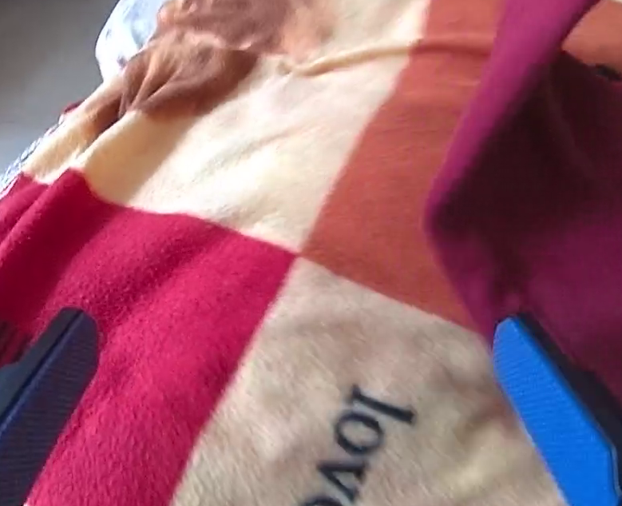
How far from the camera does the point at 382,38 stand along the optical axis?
0.254m

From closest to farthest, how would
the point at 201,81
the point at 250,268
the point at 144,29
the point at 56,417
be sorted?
the point at 56,417, the point at 250,268, the point at 201,81, the point at 144,29

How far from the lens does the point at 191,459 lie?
0.486ft

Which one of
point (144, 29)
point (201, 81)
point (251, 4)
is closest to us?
point (201, 81)

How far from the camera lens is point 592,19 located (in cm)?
24.6

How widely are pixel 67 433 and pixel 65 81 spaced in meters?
1.196

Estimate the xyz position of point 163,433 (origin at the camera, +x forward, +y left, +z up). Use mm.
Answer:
(152, 48, -62)

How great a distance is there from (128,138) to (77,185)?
3.6 centimetres

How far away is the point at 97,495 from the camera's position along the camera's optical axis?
137 millimetres

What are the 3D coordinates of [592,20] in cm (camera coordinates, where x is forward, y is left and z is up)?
(24.6, -18.1, 13.8)

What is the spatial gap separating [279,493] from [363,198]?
118 millimetres

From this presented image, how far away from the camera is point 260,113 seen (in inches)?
9.20

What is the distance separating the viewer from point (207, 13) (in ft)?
0.947

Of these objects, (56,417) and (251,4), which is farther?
(251,4)

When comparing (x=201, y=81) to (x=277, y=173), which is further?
(x=201, y=81)

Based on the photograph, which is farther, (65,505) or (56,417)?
(65,505)

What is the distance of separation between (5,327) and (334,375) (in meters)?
0.131

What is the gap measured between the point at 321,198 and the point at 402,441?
100 millimetres

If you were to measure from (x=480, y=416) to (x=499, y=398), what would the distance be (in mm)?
11

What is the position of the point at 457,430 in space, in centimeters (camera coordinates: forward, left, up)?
(16.7, -5.4, -6.7)

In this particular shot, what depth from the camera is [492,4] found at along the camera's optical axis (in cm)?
25.1

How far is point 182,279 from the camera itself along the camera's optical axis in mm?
187

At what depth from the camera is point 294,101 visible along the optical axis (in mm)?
238
